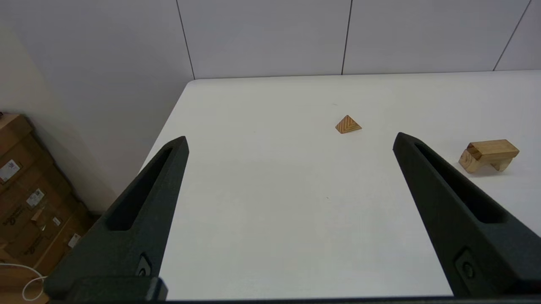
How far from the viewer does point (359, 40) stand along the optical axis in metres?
0.671

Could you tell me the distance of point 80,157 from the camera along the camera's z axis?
0.998 meters

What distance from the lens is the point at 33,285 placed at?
39.62 inches

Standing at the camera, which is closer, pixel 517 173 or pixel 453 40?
pixel 517 173

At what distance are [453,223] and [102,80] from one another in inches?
34.71

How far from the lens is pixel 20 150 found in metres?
0.870

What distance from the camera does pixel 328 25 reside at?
65.0 cm

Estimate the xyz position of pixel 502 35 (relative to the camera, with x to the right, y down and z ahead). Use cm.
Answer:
(55.7, -29.5, 66.2)

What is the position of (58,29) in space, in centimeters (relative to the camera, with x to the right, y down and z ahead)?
(-53.1, -30.9, 66.2)

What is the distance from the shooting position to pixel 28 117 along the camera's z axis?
88.2cm

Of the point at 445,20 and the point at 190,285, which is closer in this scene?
the point at 190,285

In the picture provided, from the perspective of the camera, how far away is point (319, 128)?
1.791 ft

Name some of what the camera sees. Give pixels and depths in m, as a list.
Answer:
- slab (495, 148): 0.420 m
- arch (473, 161): 0.429 m

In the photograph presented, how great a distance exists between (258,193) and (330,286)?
0.167 meters

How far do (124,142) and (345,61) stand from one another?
735 millimetres

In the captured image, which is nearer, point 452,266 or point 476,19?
point 452,266

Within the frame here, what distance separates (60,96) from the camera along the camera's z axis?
2.563ft

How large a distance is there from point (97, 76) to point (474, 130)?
3.014ft
